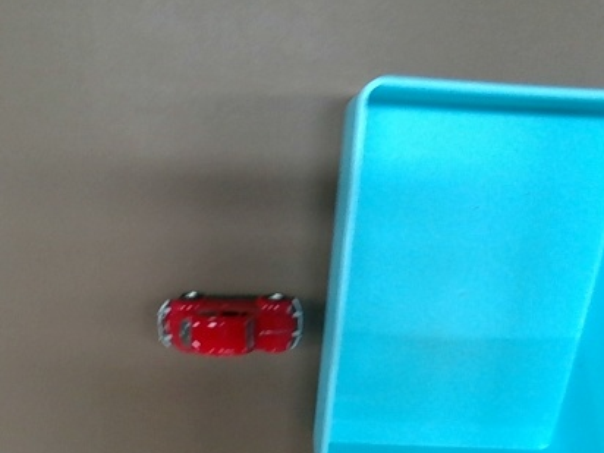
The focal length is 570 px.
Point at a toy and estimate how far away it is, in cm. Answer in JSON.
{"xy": [203, 324], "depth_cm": 44.2}
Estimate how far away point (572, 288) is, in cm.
46.9
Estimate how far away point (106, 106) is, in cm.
42.1
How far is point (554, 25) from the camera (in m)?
0.40
